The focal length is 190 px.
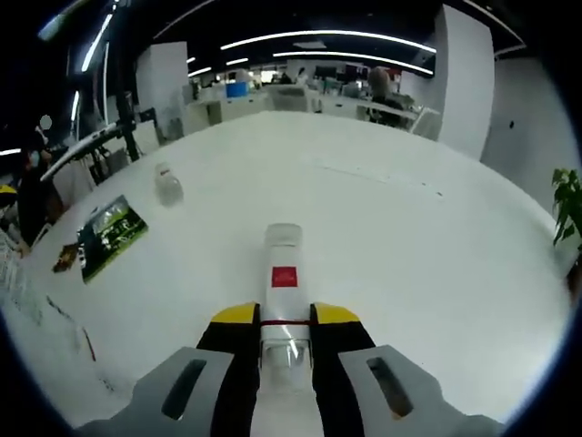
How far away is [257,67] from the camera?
397.7 cm

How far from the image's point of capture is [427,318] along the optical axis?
0.358 ft

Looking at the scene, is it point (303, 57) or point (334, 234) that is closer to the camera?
point (334, 234)

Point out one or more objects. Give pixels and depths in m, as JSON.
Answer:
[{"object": "white table", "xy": [409, 237], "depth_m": 0.181}]

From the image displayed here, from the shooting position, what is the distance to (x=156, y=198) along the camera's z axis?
24.8 centimetres

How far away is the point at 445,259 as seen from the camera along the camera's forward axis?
15.2cm

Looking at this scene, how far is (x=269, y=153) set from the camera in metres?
0.365

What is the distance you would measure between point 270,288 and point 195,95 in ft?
13.808

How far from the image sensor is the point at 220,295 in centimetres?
13.5

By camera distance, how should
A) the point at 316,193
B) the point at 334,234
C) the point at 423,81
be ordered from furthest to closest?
1. the point at 423,81
2. the point at 316,193
3. the point at 334,234

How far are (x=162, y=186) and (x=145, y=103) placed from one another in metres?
4.348

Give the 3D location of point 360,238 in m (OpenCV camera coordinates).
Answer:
(0.073, 0.018, 0.183)

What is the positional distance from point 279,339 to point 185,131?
385.5cm

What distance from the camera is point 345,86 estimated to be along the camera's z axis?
2991mm

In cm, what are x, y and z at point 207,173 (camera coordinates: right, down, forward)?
(-13.5, -7.9, 30.2)

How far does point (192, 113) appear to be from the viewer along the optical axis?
2771 millimetres

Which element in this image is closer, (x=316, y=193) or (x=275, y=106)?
(x=316, y=193)

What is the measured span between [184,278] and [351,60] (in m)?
5.221
